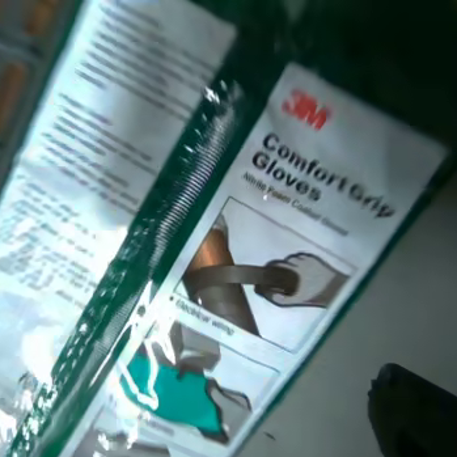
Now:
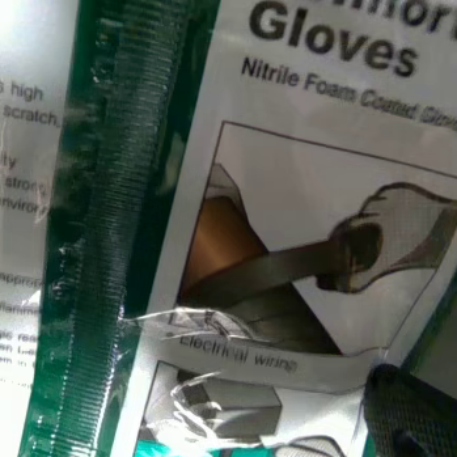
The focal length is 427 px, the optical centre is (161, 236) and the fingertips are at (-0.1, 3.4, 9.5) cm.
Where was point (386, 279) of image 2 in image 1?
[300, 308]
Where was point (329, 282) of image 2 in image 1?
[259, 289]
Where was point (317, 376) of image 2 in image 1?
[243, 344]
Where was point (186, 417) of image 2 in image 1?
[167, 346]
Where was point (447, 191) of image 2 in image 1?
[336, 266]
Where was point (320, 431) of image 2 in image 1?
[239, 386]
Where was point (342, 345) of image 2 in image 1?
[262, 332]
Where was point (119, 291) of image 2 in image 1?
[155, 263]
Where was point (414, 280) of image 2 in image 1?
[315, 314]
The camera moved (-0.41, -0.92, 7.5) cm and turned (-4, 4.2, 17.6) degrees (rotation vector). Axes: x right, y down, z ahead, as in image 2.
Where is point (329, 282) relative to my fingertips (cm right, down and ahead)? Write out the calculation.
Same point in image 1: (259, 289)
Lens distortion: small
Without the rotation = (259, 289) rotated by (4, -4.2, -17.6) degrees = (233, 232)
Disparity in x = 233 - 329 = -96 px
Pixels from centre = 233 - 161 = 72 px
Depth = (focal length * move right - pixels from centre * move ahead) / disparity = (427 * (-0.41) - 72 * 7.5) / (-96) = (-175.07 - 540) / (-96) = -715.07 / (-96) = 7.4 cm
Right of the camera = (x - centre x) * depth / focal length = (329 - 161) * 7.4 / 427 = 2.9 cm
Down from the camera = (y - centre y) * depth / focal length = (282 - 236) * 7.4 / 427 = 0.8 cm
From the fingertips = (right, down, depth) - fingertips = (2.9, 0.8, 7.4) - (-0.1, 3.4, 9.5) = (3.0, -2.6, -2.1) cm
Would the fingertips close on that exact spot? no
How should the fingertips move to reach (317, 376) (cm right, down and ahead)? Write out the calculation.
Same point in image 1: (243, 344)
Lens distortion: small
Without the rotation = (243, 344) rotated by (4, -4.2, -17.6) degrees = (234, 288)
Disparity in y = 288 - 376 = -88 px
Pixels from centre = 288 - 236 = 52 px
Depth = (focal length * move down - pixels from centre * move ahead) / disparity = (427 * (-0.92) - 52 * 7.5) / (-88) = (-392.84 - 390) / (-88) = -782.84 / (-88) = 8.9 cm
Right of the camera = (x - centre x) * depth / focal length = (317 - 161) * 8.9 / 427 = 3.3 cm
Down from the camera = (y - centre y) * depth / focal length = (376 - 236) * 8.9 / 427 = 2.9 cm
From the fingertips = (right, down, depth) - fingertips = (3.3, 2.9, 8.9) - (-0.1, 3.4, 9.5) = (3.4, -0.5, -0.6) cm
Would the fingertips close on that exact spot? maybe
